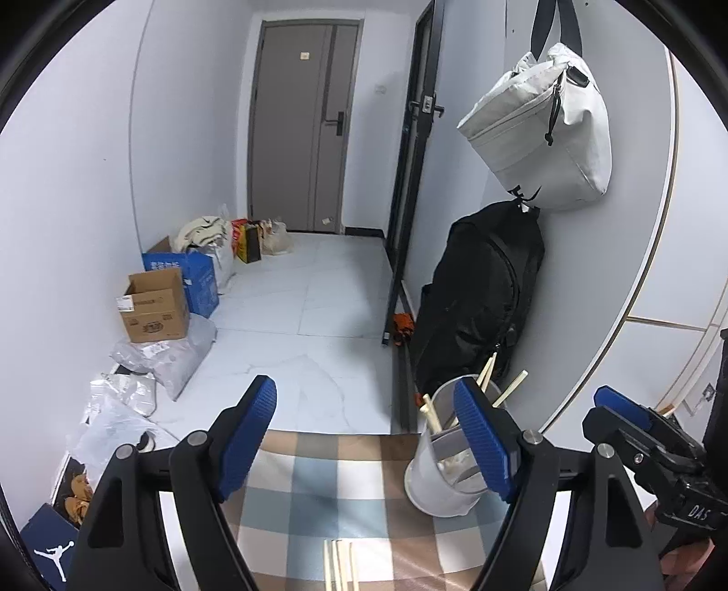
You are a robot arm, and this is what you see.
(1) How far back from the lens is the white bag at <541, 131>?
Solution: 23.6cm.
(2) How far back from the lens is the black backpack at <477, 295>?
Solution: 44.3cm.
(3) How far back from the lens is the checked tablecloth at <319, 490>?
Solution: 31.4cm.
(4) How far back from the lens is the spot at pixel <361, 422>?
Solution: 88.0cm.
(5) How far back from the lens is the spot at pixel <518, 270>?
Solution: 40.2cm.
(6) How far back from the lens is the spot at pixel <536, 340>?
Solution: 45.9cm.
